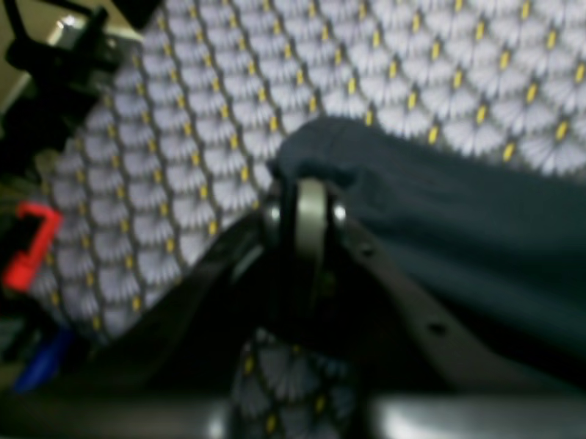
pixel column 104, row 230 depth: 22 cm.
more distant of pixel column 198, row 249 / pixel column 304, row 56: Pixel column 304, row 56.
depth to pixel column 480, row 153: 18 cm.
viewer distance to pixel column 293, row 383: 16 cm.
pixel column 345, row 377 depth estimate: 16 cm.
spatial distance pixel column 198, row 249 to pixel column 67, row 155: 14 cm.
